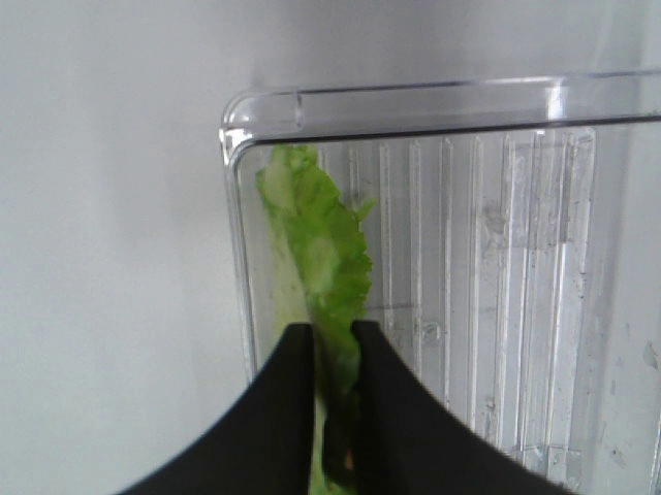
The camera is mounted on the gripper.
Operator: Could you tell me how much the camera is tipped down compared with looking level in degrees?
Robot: 72 degrees
